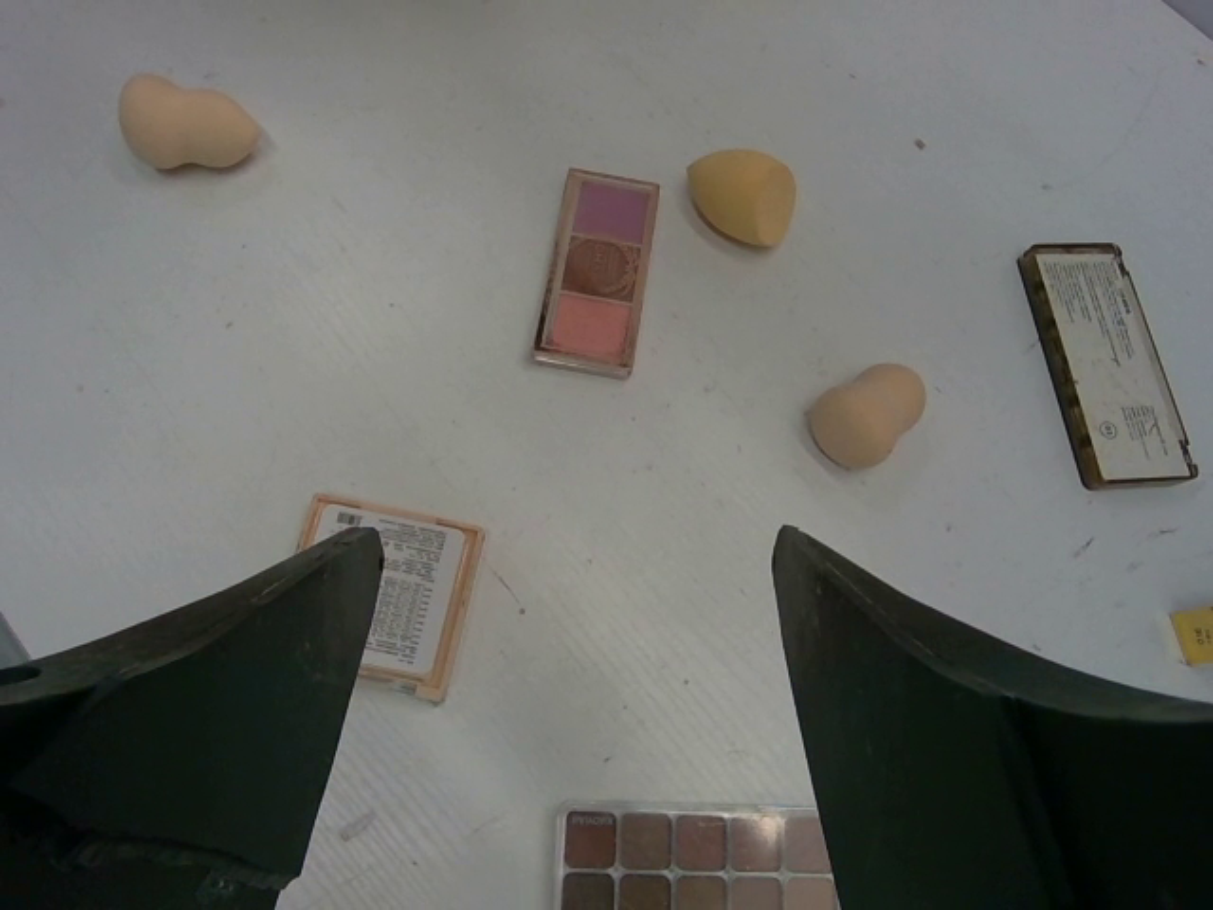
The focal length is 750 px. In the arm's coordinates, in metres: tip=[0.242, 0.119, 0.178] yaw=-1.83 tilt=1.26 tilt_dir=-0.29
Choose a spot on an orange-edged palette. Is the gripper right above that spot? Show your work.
Orange-edged palette: pixel (398, 592)
Where the gripper would land: (546, 650)
Offset right in the image ≈ -0.059 m
Offset up in the image ≈ 0.020 m
Image right, in the arm's axes = (cos(yaw), sin(yaw)) = (cos(-1.83), sin(-1.83)) = (-0.256, -0.967)
Image up, in the arm's axes = (-sin(yaw), cos(yaw)) = (0.967, -0.256)
Move = offset right × image right + offset up × image up = -0.059 × (-0.256, -0.967) + 0.020 × (0.967, -0.256) = (0.034, 0.052) m
New position = tip + move = (0.242, 0.119) + (0.034, 0.052) = (0.276, 0.171) m
Length of the move = √(0.034² + 0.052²) = 0.062 m
Lined up (within 0.02 m)? 0.062 ≥ 0.02, so no
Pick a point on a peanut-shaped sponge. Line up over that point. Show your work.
Peanut-shaped sponge: pixel (186, 120)
Where the gripper would land: (546, 650)
Offset right in the image ≈ -0.173 m
Offset up in the image ≈ 0.224 m
Image right, in the arm's axes = (cos(yaw), sin(yaw)) = (cos(-1.83), sin(-1.83)) = (-0.256, -0.967)
Image up, in the arm's axes = (-sin(yaw), cos(yaw)) = (0.967, -0.256)
Move = offset right × image right + offset up × image up = -0.173 × (-0.256, -0.967) + 0.224 × (0.967, -0.256) = (0.261, 0.110) m
New position = tip + move = (0.242, 0.119) + (0.261, 0.110) = (0.503, 0.229) m
Length of the move = √(0.261² + 0.110²) = 0.283 m
Lined up before moving (within 0.02 m)? 0.283 ≥ 0.02, so no
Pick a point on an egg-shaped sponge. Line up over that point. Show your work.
Egg-shaped sponge: pixel (743, 196)
Where the gripper would land: (546, 650)
Offset right in the image ≈ 0.082 m
Offset up in the image ≈ 0.203 m
Image right, in the arm's axes = (cos(yaw), sin(yaw)) = (cos(-1.83), sin(-1.83)) = (-0.256, -0.967)
Image up, in the arm's axes = (-sin(yaw), cos(yaw)) = (0.967, -0.256)
Move = offset right × image right + offset up × image up = 0.082 × (-0.256, -0.967) + 0.203 × (0.967, -0.256) = (0.175, -0.131) m
New position = tip + move = (0.242, 0.119) + (0.175, -0.131) = (0.417, -0.012) m
Length of the move = √(0.175² + (-0.131)²) = 0.219 m
Lined up before moving (within 0.02 m)? 0.219 ≥ 0.02, so no
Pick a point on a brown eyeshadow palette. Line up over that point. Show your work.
Brown eyeshadow palette: pixel (692, 859)
Where the gripper would land: (546, 650)
Offset right in the image ≈ 0.057 m
Offset up in the image ≈ -0.076 m
Image right, in the arm's axes = (cos(yaw), sin(yaw)) = (cos(-1.83), sin(-1.83)) = (-0.256, -0.967)
Image up, in the arm's axes = (-sin(yaw), cos(yaw)) = (0.967, -0.256)
Move = offset right × image right + offset up × image up = 0.057 × (-0.256, -0.967) + (-0.076) × (0.967, -0.256) = (-0.088, -0.036) m
New position = tip + move = (0.242, 0.119) + (-0.088, -0.036) = (0.154, 0.083) m
Length of the move = √((-0.088)² + (-0.036)²) = 0.095 m
Lined up before moving (within 0.02 m)? 0.095 ≥ 0.02, so no
